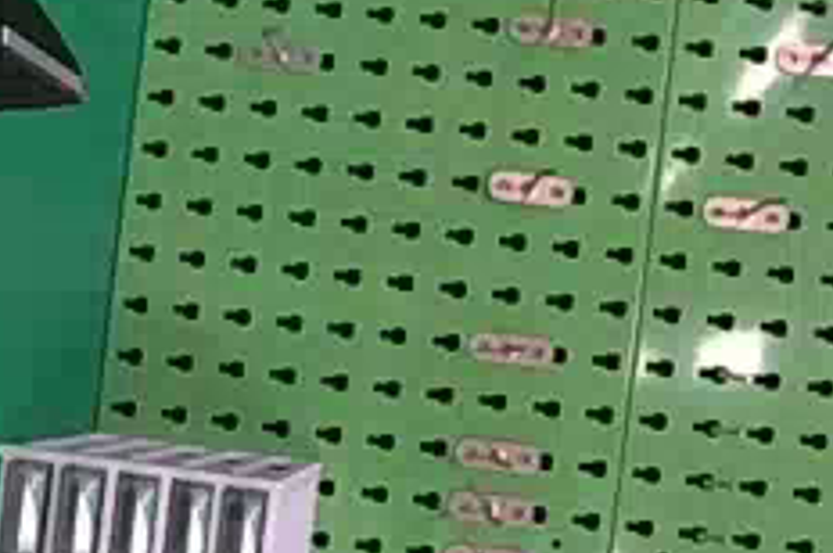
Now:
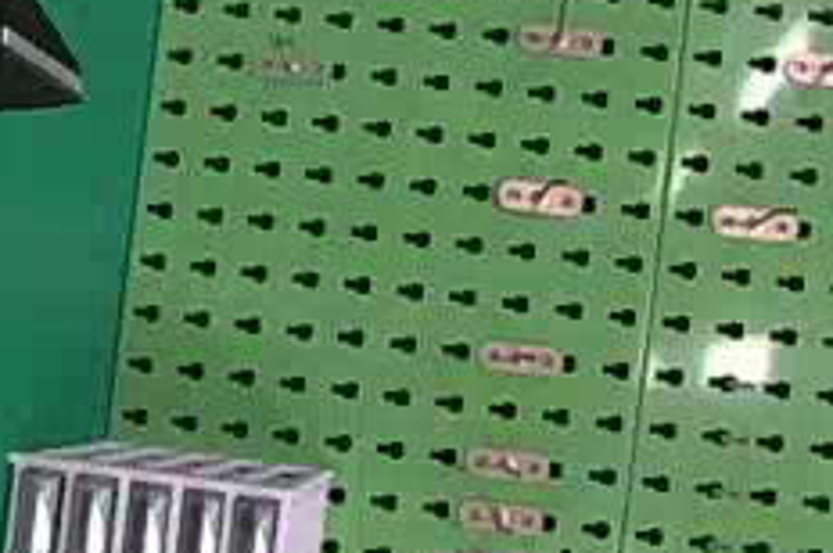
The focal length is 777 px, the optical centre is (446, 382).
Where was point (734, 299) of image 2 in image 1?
[724, 290]
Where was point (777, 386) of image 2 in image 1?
[767, 377]
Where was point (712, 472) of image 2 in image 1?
[703, 463]
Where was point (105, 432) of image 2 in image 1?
[94, 424]
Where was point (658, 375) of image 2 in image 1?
[649, 366]
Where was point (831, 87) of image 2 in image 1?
[821, 78]
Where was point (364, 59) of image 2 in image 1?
[353, 48]
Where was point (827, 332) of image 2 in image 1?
[818, 322]
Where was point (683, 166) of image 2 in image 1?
[674, 157]
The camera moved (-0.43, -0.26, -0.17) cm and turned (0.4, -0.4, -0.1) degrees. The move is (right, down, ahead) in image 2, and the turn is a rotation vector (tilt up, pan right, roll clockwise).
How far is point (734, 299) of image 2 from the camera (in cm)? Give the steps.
Same point in image 1: (724, 290)
Lens distortion: small
Without the rotation = (724, 290) rotated by (-0.4, 0.4, 0.1) degrees = (730, 296)
Disparity in x = 730 - 734 = -4 px, too small to triangulate
Depth ~ 71.9 cm
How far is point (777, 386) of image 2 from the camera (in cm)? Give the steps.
Same point in image 1: (767, 377)
Lens distortion: small
Without the rotation = (767, 377) rotated by (-0.4, 0.4, 0.1) degrees = (773, 383)
Disparity in x = 773 - 777 = -4 px, too small to triangulate
Depth ~ 73.7 cm
